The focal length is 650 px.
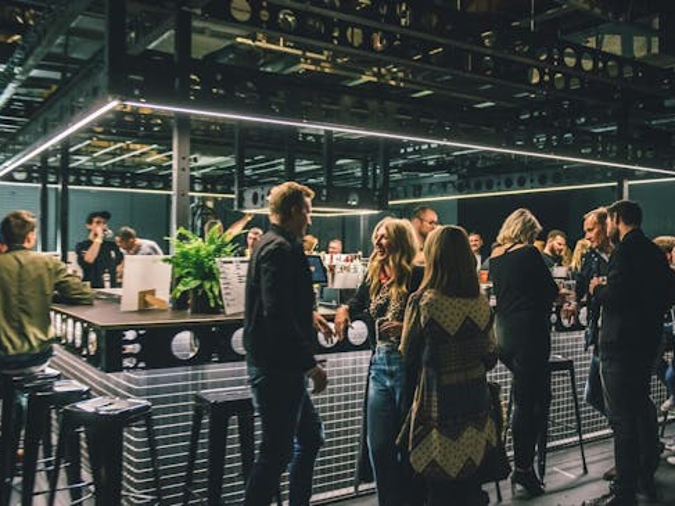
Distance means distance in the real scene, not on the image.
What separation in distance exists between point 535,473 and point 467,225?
11.8 metres

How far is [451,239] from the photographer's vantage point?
8.71 ft

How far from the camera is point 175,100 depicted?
395 centimetres

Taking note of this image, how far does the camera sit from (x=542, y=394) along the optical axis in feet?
12.5

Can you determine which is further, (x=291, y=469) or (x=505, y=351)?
(x=505, y=351)

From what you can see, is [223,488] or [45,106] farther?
[45,106]

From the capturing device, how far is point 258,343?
2.75 meters

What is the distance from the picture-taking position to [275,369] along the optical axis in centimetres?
273

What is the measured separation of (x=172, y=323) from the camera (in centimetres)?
332

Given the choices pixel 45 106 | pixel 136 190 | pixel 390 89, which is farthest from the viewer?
pixel 136 190

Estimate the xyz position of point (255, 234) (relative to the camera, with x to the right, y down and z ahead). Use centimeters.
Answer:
(-93, -21, 752)

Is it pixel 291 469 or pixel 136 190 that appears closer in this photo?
pixel 291 469

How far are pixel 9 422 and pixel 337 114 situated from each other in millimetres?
2815

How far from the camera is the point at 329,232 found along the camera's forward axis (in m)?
20.1

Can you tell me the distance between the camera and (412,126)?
16.2 feet

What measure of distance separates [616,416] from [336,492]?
5.46 ft

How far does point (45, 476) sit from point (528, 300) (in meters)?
3.21

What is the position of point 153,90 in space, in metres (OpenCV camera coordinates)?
(-1.07, -0.94, 3.85)

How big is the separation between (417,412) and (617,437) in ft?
4.96

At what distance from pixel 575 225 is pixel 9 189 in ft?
42.8

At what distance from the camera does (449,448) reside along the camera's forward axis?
2592 millimetres

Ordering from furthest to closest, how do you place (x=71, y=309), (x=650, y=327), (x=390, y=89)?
(x=390, y=89), (x=71, y=309), (x=650, y=327)

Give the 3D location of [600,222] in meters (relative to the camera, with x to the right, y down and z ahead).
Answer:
(1.81, -0.21, 4.38)
